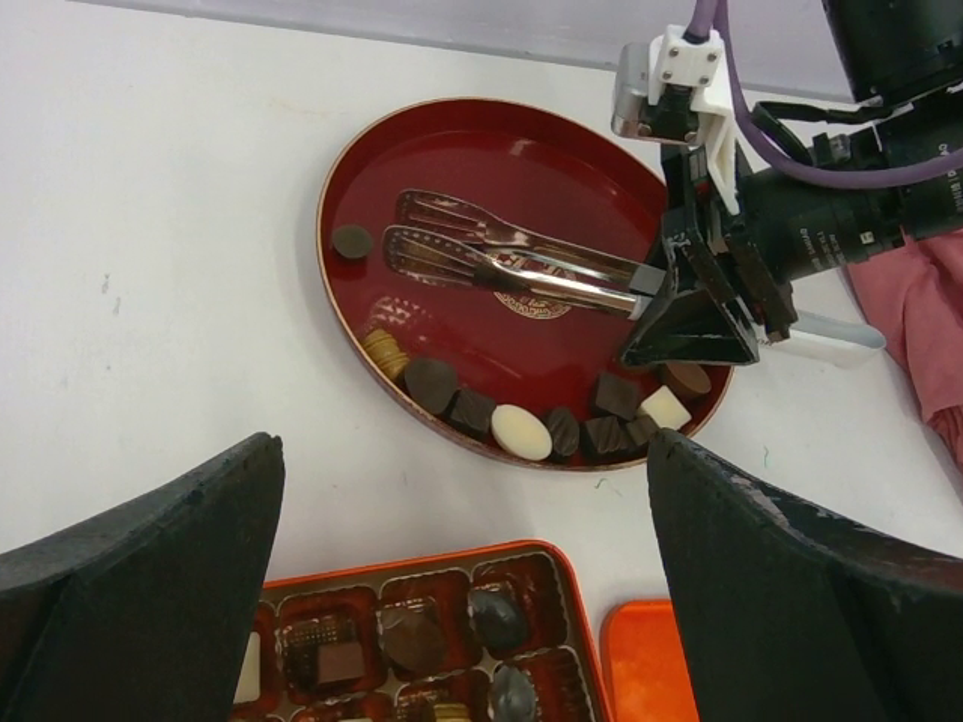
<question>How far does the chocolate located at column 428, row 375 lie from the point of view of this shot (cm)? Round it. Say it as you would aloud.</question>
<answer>Thirty-seven centimetres.</answer>
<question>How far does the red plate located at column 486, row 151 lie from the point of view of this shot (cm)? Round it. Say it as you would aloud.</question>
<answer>Fifty centimetres.</answer>
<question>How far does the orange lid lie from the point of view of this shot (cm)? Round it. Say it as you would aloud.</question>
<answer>Thirty-five centimetres.</answer>
